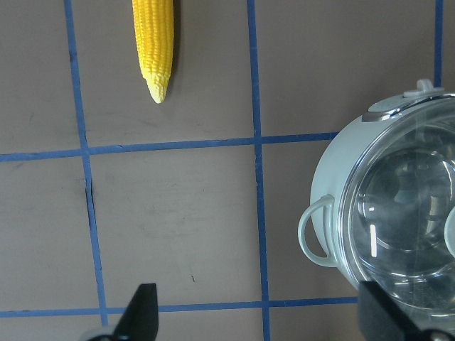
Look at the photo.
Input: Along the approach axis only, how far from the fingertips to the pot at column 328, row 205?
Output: In the pointing direction, the distance still to close between the jaws and the pot at column 328, row 205 is 174mm.
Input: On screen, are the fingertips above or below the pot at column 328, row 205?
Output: The fingertips appear below the pot at column 328, row 205 in the photo.
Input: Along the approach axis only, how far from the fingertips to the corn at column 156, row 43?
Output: In the pointing direction, the distance still to close between the jaws and the corn at column 156, row 43 is 255mm.
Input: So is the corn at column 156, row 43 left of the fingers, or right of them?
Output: To line up with the corn at column 156, row 43, the gripper must shift left.
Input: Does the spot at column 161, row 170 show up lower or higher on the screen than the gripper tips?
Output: In the shot, the spot at column 161, row 170 appears higher than the gripper tips.
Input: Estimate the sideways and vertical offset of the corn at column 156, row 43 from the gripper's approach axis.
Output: The sideways and vertical offset from the gripper's axis to the corn at column 156, row 43 is 101mm to the left and 186mm up.
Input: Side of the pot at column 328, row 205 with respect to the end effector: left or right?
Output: To line up with the pot at column 328, row 205, the gripper must shift right.
